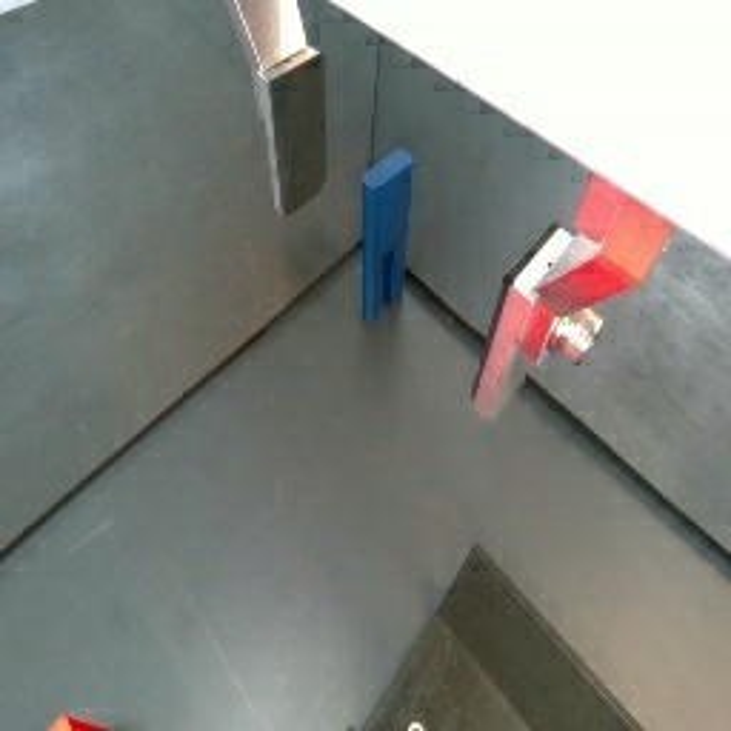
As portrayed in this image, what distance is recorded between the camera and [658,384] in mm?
293

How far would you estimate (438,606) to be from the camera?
0.271 m

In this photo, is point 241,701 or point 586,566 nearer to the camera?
point 241,701

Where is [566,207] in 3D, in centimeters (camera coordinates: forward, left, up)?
(32.4, -15.3, 8.9)

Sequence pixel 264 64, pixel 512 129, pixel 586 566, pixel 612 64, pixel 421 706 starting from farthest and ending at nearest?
1. pixel 512 129
2. pixel 586 566
3. pixel 421 706
4. pixel 264 64
5. pixel 612 64

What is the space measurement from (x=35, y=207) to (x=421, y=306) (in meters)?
0.279

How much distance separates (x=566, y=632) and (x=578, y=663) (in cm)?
4.4

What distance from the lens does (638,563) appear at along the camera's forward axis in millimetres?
281

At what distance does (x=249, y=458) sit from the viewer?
12.45 inches

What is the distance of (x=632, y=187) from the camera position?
0.069m

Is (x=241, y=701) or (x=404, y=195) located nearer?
(x=241, y=701)

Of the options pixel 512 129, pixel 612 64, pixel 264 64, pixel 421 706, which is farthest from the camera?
pixel 512 129

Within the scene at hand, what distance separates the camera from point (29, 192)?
278 millimetres

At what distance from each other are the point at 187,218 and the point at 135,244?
0.039 metres

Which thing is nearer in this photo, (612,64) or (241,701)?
(612,64)

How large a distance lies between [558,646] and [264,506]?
0.184 m

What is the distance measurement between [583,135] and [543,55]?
11 mm

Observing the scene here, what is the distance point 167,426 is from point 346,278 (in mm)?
174

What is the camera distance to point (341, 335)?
1.205 ft

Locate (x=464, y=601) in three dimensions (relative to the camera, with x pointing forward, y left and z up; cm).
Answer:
(25.2, -6.1, -9.9)

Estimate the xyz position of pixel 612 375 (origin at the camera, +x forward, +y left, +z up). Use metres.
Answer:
(0.306, -0.176, -0.004)

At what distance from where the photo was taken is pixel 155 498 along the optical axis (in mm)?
303

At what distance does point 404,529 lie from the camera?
293 mm
